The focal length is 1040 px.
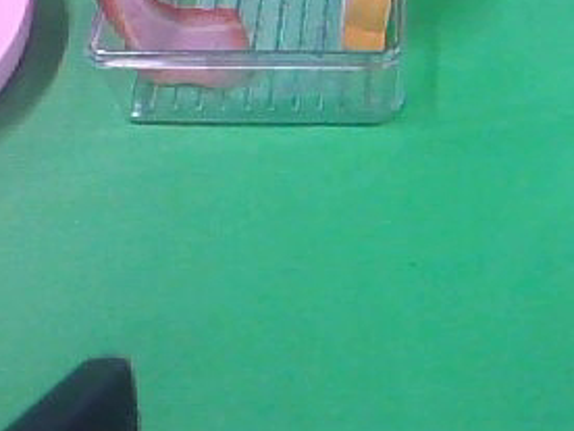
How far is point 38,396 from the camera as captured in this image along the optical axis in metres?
0.398

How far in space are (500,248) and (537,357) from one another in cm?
5.0

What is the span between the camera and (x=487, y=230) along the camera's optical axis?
420mm

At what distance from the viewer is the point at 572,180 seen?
0.430 metres

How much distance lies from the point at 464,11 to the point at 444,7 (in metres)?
0.011

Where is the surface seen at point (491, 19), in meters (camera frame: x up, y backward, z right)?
(0.094, -0.490, 0.098)

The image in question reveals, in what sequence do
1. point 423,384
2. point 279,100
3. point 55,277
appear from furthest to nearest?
point 279,100, point 55,277, point 423,384

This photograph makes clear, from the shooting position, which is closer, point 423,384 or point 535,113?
point 423,384

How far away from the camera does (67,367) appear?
0.404 meters

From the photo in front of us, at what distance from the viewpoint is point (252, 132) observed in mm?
462

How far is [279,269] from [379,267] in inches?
1.57

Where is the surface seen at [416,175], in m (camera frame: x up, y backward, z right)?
(0.017, -0.440, 0.055)

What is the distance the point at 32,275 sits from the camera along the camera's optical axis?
429 mm

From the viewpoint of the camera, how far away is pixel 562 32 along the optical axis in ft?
1.576

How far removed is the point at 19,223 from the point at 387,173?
0.504 feet

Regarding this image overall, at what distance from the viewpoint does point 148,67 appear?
448 mm

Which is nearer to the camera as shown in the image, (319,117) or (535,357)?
(535,357)

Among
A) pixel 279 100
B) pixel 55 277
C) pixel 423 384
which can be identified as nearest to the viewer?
pixel 423 384

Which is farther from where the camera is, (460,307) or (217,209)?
(217,209)

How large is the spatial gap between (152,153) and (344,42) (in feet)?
0.328

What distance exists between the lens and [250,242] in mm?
428

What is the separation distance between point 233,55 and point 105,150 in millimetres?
72

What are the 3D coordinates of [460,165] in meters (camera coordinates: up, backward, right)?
(0.021, -0.440, 0.074)
